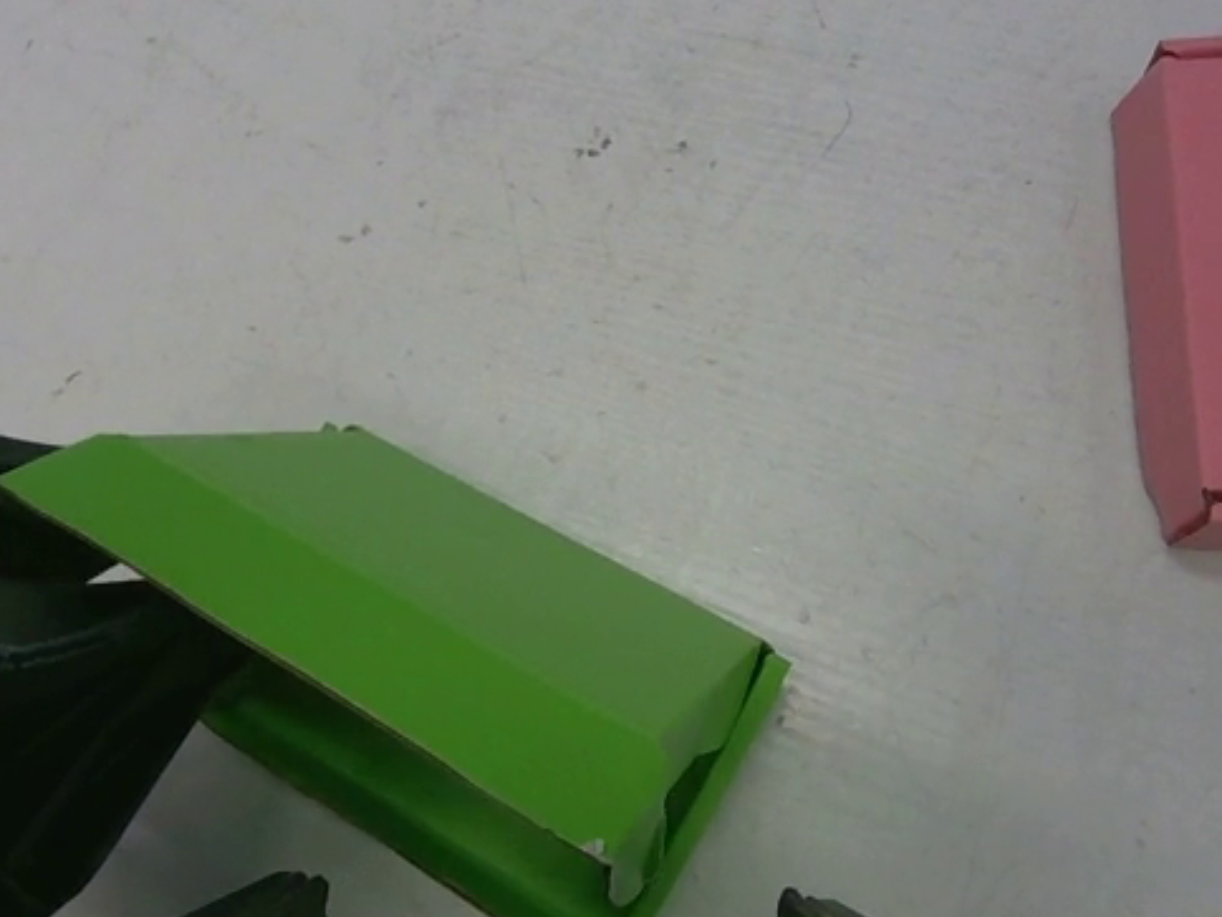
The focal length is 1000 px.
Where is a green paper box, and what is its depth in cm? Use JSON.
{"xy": [498, 701], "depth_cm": 14.8}
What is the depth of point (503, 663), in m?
0.15
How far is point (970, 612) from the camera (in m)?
0.23
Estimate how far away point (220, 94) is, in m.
0.34
